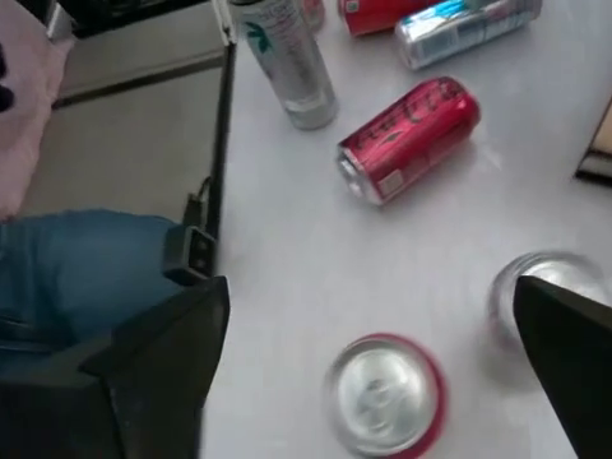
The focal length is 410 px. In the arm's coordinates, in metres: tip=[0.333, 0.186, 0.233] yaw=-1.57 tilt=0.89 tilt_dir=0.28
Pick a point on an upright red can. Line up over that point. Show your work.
Upright red can: at (383, 392)
Going straight down, the gripper lands at: (430, 370)
Error right in the image ≈ -0.024 m
Error up in the image ≈ -0.011 m
Image right, in the arm's axes = (cos(yaw), sin(yaw)) = (cos(-1.57), sin(-1.57)) = (0.001, -1.000)
Image up, in the arm's axes = (-sin(yaw), cos(yaw)) = (1.000, 0.001)
Move = error right × image right + error up × image up = -0.024 × (0.001, -1.000) + (-0.011) × (1.000, 0.001) = (-0.011, 0.024) m
Target = tip + move = (0.333, 0.186) + (-0.011, 0.024) = (0.322, 0.210) m
Distance to move = √((-0.011)² + 0.024²) = 0.026 m
Lined up before moving (within 0.02 m)? 0.026 ≥ 0.02, so no
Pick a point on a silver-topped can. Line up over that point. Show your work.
Silver-topped can: at (556, 269)
Going straight down, the gripper lands at: (430, 370)
Error right in the image ≈ 0.069 m
Error up in the image ≈ 0.047 m
Image right, in the arm's axes = (cos(yaw), sin(yaw)) = (cos(-1.57), sin(-1.57)) = (0.001, -1.000)
Image up, in the arm's axes = (-sin(yaw), cos(yaw)) = (1.000, 0.001)
Move = error right × image right + error up × image up = 0.069 × (0.001, -1.000) + 0.047 × (1.000, 0.001) = (0.047, -0.069) m
Target = tip + move = (0.333, 0.186) + (0.047, -0.069) = (0.380, 0.117) m
Distance to move = √(0.047² + (-0.069)²) = 0.083 m
Lined up before moving (within 0.02 m)? 0.083 ≥ 0.02, so no
